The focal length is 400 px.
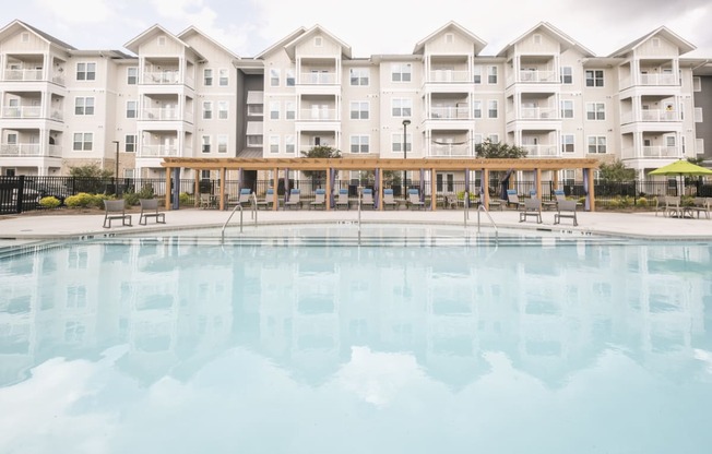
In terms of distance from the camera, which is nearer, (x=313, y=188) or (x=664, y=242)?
(x=664, y=242)

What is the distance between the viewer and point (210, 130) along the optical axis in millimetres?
38344

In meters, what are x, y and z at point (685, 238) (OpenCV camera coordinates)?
(10.25, 0.36, 12.59)

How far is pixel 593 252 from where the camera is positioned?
10766mm

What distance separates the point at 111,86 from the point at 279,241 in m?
35.1

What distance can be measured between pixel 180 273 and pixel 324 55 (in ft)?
106

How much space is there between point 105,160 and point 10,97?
35.2 feet

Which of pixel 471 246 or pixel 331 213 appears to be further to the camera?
pixel 331 213

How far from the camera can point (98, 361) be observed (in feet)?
12.8

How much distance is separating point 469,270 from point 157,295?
5.91 metres

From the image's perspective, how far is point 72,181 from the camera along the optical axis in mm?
26375

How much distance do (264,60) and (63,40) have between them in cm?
1965

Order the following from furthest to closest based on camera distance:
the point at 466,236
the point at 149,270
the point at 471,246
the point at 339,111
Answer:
the point at 339,111
the point at 466,236
the point at 471,246
the point at 149,270

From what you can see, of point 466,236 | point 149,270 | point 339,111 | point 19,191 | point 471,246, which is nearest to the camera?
point 149,270

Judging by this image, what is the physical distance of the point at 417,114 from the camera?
36.9 meters

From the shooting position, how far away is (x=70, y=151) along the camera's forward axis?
1459 inches

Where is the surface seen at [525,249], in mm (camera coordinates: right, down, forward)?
(4731, 624, 11266)

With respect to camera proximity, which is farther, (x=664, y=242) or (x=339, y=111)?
(x=339, y=111)

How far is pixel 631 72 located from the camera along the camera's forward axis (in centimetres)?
3616

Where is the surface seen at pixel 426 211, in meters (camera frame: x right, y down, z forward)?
(4.47, -1.01, 25.67)

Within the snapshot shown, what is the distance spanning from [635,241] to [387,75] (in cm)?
2904

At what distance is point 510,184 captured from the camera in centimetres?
3344

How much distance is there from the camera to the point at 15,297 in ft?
20.6
